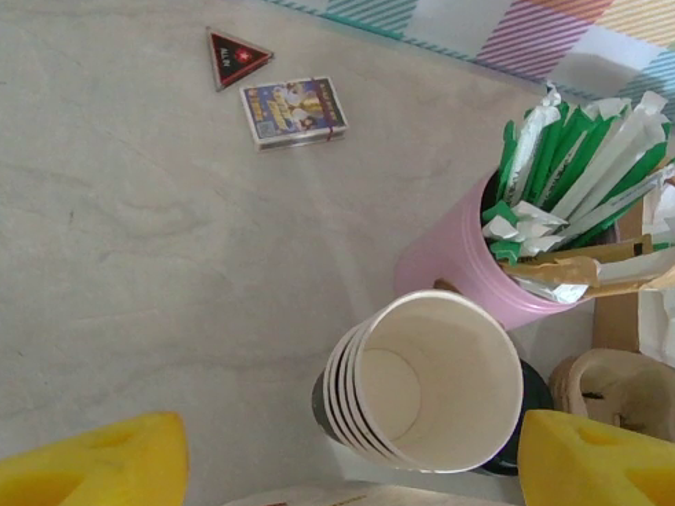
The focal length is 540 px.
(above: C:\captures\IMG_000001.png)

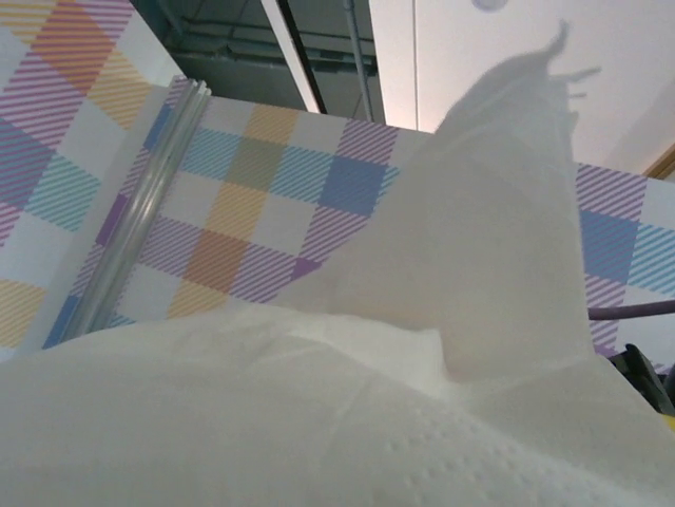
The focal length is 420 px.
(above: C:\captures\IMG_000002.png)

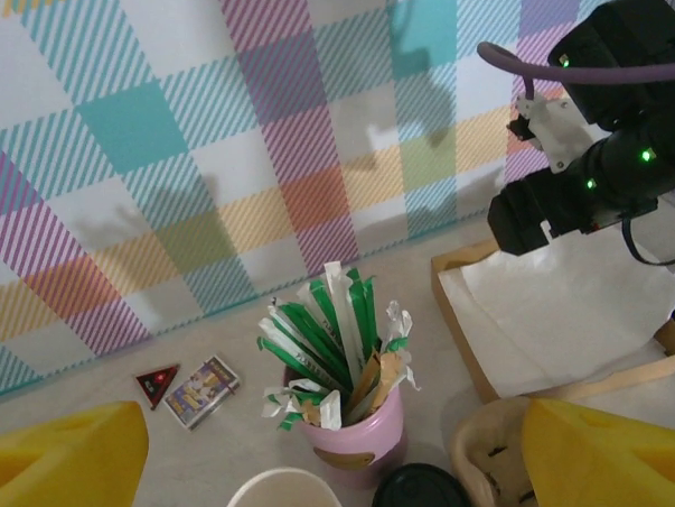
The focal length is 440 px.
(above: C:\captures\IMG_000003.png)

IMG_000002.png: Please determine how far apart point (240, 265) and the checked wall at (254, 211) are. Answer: 8.9 cm
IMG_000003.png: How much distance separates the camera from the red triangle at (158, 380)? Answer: 59.3 cm
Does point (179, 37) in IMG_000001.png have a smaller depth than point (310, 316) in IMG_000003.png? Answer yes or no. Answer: no
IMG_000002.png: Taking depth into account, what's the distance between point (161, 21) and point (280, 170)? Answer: 236.8 cm
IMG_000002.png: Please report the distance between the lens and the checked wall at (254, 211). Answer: 65.9 cm
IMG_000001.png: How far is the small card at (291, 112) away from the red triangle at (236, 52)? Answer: 8.5 cm
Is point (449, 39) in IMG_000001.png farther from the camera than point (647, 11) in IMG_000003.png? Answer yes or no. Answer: yes
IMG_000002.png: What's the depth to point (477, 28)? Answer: 155.6 cm
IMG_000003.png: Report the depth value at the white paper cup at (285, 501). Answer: 34.4 cm
